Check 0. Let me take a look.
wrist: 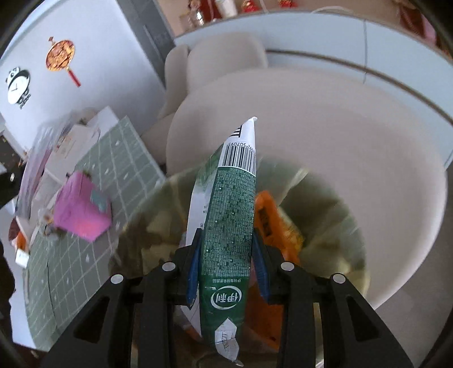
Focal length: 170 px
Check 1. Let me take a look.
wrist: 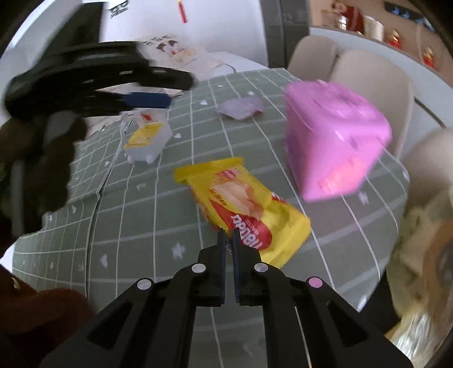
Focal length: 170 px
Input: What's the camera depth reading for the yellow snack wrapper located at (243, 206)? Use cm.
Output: About 13.8 centimeters.
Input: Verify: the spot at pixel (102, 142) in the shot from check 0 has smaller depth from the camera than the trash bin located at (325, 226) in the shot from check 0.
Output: No.
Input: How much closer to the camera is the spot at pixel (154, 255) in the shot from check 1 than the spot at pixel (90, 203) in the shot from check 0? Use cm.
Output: 5.3 centimeters.
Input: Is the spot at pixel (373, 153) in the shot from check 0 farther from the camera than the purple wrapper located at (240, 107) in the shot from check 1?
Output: No.
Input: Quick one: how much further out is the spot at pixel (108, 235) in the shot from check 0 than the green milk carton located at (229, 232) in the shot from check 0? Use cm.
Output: About 13.3 centimeters.
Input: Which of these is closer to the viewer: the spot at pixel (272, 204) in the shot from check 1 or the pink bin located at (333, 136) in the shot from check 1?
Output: The pink bin located at (333, 136) in the shot from check 1.
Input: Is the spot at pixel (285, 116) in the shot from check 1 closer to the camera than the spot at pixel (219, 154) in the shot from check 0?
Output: No.
